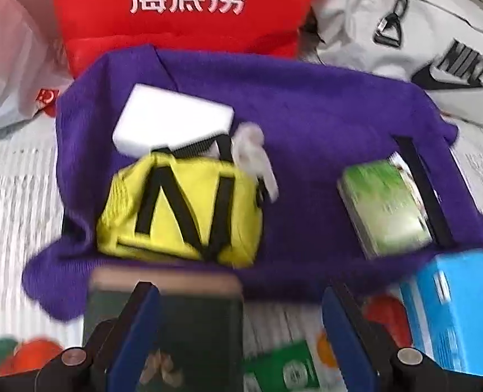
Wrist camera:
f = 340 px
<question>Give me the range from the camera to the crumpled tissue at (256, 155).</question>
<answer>About 24.1 centimetres from the camera.</answer>
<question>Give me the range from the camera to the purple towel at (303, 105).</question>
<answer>About 32.7 centimetres from the camera.</answer>
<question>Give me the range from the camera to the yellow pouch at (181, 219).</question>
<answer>About 22.0 centimetres from the camera.</answer>
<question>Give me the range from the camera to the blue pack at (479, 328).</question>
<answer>About 17.6 centimetres from the camera.</answer>
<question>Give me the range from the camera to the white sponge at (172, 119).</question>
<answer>About 24.3 centimetres from the camera.</answer>
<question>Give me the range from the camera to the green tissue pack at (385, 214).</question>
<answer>About 24.2 centimetres from the camera.</answer>
